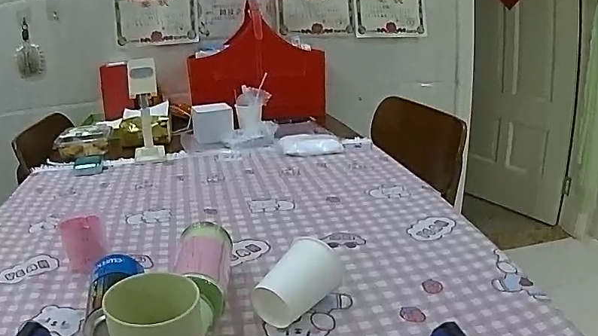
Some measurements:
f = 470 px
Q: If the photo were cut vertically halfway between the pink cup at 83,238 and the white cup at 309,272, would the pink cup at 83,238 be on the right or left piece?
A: left
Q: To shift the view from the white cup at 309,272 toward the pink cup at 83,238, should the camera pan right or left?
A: left
